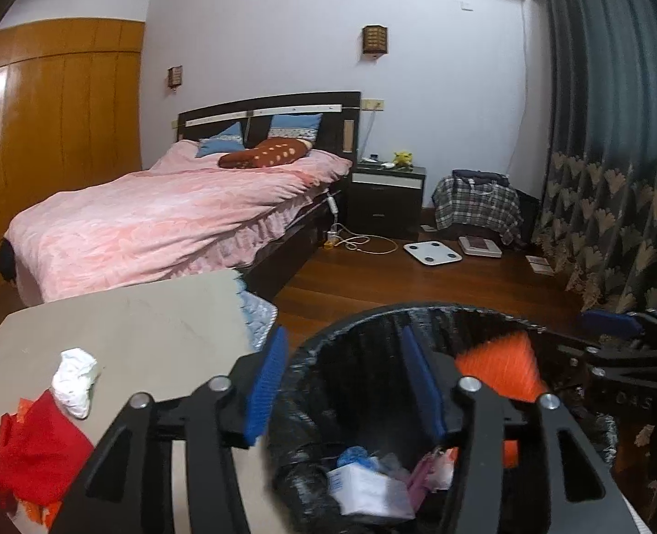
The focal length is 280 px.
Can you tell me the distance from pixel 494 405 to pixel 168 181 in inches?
63.03

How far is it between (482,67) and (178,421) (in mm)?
2408

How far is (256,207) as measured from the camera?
3.496 feet

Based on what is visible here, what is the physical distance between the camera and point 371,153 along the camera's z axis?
207.0cm

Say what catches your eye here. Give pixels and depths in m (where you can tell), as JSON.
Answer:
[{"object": "white scale", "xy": [431, 252], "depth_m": 1.688}, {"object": "pink bed", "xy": [160, 223], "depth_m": 0.714}, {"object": "plaid bag", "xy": [477, 200], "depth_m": 1.691}, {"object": "dark nightstand", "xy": [385, 195], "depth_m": 1.797}, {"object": "white medicine box", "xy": [366, 489], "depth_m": 0.206}, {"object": "dark curtain", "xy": [619, 144]}]

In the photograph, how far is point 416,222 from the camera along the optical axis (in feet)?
5.969

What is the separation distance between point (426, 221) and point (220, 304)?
1.930 meters

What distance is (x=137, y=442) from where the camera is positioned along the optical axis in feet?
0.157

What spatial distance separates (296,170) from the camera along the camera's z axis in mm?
1462

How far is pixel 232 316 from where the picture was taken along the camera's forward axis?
365 mm

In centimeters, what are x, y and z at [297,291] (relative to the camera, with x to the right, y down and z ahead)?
(-14.9, 11.4, 133.2)

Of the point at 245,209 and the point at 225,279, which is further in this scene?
the point at 245,209

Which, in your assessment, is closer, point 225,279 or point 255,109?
point 225,279

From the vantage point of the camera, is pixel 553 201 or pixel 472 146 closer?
pixel 553 201

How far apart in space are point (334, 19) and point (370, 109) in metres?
0.892

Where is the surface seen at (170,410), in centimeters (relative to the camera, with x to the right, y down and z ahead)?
(-4.6, 4.1, 6.4)

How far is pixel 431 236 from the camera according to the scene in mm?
1941

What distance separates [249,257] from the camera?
103.4cm
